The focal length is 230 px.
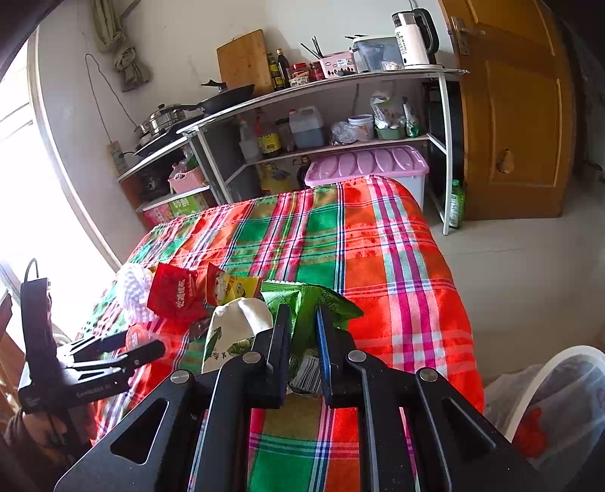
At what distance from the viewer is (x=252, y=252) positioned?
31.7 centimetres

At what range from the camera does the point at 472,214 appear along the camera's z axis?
3.023 ft

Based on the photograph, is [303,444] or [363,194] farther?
[363,194]

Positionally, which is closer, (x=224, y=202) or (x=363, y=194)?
(x=363, y=194)

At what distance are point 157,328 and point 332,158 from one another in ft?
3.57

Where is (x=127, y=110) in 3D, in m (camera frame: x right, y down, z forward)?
(-1.191, -0.993, 1.032)

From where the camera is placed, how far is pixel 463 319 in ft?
0.54

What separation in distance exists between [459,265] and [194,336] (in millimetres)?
956

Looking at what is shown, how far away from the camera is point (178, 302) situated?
0.814ft

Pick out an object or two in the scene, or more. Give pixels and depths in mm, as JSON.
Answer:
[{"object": "crinkly green snack bag", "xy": [306, 302], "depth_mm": 119}]

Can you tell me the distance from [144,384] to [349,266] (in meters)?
0.27

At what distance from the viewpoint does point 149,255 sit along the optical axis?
1.378 ft

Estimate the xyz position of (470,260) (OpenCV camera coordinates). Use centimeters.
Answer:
(71.4, 2.7, 79.2)

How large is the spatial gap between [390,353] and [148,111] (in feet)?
6.11

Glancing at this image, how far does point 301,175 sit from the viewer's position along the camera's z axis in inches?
49.35

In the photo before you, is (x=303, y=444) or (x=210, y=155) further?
(x=210, y=155)

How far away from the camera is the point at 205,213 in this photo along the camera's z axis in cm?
46.3

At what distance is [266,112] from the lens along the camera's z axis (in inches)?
41.98
